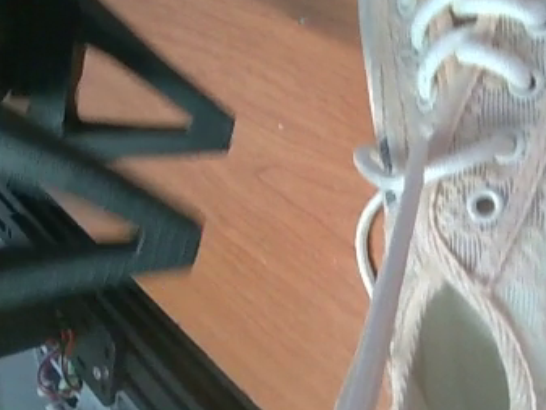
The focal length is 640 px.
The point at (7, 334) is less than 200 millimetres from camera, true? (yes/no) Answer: No.
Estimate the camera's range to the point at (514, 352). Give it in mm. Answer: About 148 millimetres.
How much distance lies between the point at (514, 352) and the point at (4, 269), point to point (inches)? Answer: About 5.1 inches.
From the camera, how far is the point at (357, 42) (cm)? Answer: About 26.6 centimetres.
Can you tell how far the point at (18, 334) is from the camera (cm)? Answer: About 49.5 centimetres.
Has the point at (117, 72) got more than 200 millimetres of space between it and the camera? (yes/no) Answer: Yes.
